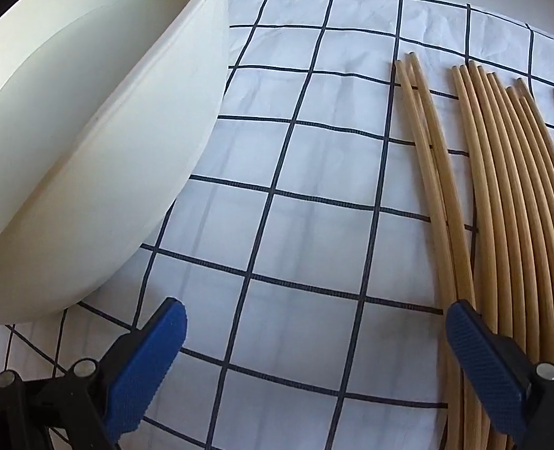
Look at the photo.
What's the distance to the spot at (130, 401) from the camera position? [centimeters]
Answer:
The depth is 7 centimeters.
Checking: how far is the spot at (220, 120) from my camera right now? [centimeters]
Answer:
17 centimeters.
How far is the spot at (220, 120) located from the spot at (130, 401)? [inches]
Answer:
Straight line: 6 inches.
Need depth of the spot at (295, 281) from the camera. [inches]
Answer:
Somewhere near 5 inches.
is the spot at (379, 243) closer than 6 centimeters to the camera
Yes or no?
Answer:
No.
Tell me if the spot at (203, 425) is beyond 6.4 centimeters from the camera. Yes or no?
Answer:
Yes.
